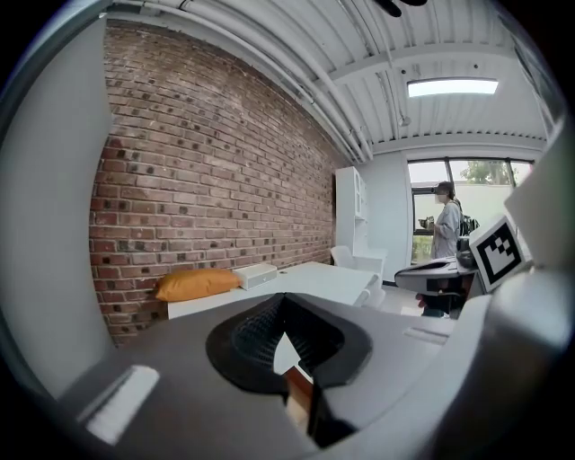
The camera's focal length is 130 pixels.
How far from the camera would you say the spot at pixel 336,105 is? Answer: Maybe 1298 mm.
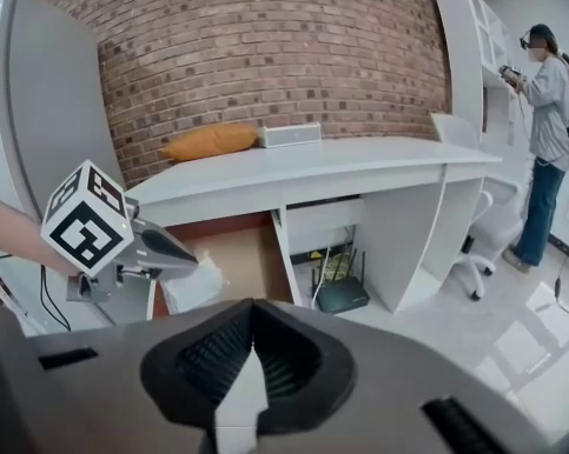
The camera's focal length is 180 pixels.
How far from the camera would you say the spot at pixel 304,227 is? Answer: Maybe 927 mm.
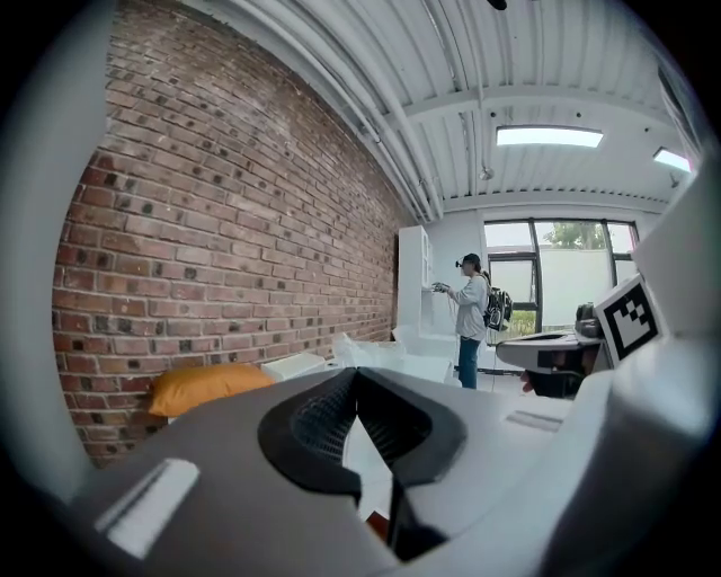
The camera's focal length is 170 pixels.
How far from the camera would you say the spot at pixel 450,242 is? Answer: Maybe 2744 mm.
